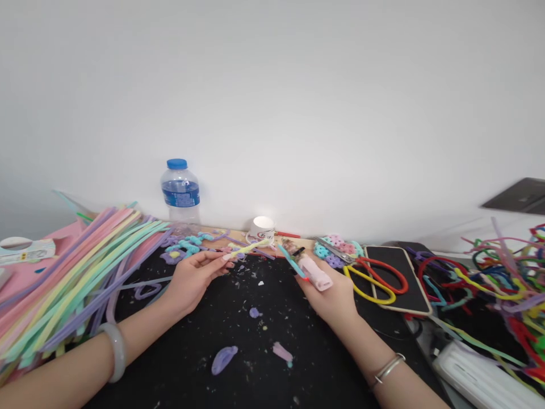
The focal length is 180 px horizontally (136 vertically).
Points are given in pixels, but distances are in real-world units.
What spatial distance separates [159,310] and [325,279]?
0.707ft

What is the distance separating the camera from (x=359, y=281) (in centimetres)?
38.3

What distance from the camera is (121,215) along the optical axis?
1.176 feet

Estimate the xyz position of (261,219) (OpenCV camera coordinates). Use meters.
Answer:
(-0.027, 0.046, 0.401)

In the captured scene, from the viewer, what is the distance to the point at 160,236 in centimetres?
38.3

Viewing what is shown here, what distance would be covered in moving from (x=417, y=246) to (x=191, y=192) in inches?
21.63

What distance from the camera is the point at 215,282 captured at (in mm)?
315

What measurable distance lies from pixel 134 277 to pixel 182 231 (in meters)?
0.145

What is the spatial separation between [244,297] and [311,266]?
15.2 centimetres

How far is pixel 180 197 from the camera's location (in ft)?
1.023

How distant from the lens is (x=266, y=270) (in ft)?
1.184

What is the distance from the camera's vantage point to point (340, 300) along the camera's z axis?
0.257 meters

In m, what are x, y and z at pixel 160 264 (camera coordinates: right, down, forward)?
(-0.215, 0.153, 0.326)

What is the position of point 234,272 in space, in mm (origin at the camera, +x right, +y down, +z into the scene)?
(-75, 175, 341)

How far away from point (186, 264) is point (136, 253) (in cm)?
14.1

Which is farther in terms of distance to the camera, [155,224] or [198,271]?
[155,224]

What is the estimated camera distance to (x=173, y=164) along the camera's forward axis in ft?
0.939

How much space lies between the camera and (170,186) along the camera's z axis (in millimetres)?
347

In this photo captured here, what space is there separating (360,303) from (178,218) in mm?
420
